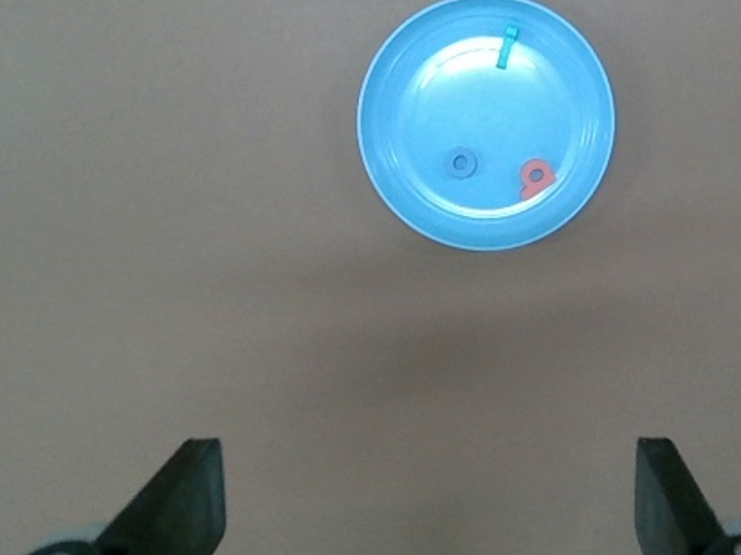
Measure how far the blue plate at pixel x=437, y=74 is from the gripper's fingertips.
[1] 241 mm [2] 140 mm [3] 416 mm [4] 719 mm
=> 3
